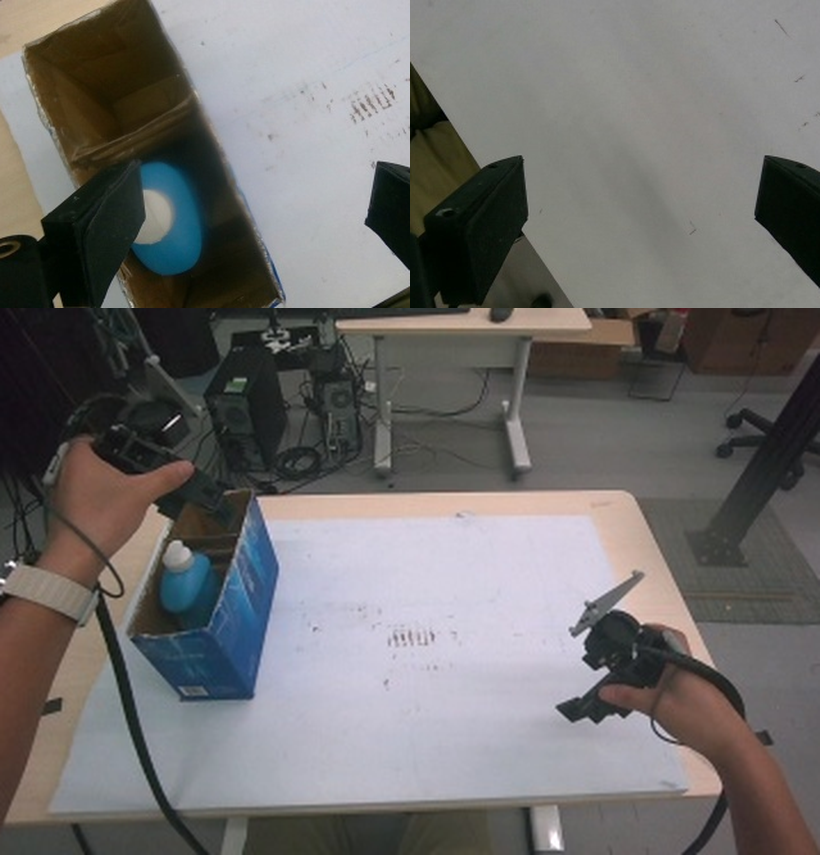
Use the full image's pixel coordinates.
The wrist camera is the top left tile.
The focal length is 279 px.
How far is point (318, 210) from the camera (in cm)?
36.4
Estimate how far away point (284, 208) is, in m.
0.36
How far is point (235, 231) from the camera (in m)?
0.36
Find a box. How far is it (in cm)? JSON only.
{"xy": [110, 97], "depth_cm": 34.1}
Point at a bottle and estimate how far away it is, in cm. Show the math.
Location: (177, 222)
Edges: (164, 275), (176, 166)
Size in the image = √((176 − 164)² + (275 − 166)²) = 110 px
Actual size ≈ 7.9 cm
Depth = focal length × actual size ÷ size in the image = 279 × 7.9 ÷ 110 = 20.0 cm
